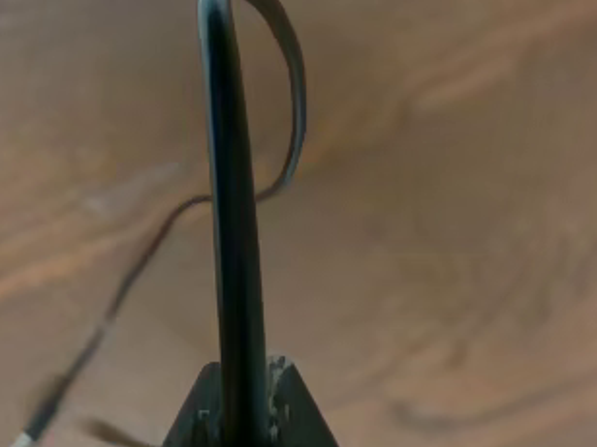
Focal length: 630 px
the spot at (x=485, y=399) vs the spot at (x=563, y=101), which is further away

the spot at (x=563, y=101)

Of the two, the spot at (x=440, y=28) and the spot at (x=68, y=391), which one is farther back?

the spot at (x=440, y=28)

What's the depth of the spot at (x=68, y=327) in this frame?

approximately 439 mm

